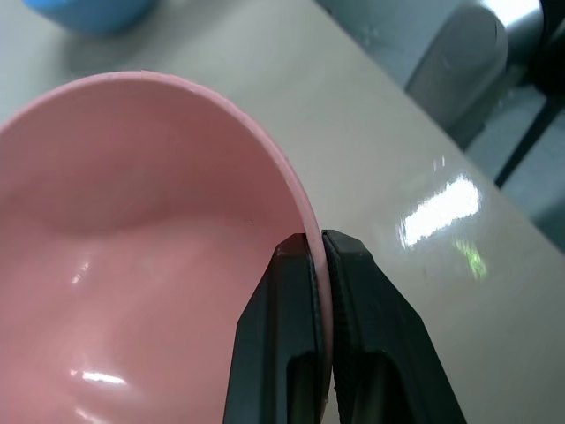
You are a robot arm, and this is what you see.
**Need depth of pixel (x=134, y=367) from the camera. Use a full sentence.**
The camera depth at pixel (x=134, y=367) is 13.5 cm.

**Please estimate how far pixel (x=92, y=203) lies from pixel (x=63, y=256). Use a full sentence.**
Pixel (x=92, y=203) and pixel (x=63, y=256) sit about 2.7 cm from each other.

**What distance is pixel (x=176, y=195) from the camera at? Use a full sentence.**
Pixel (x=176, y=195) has a depth from the camera of 13.2 cm.

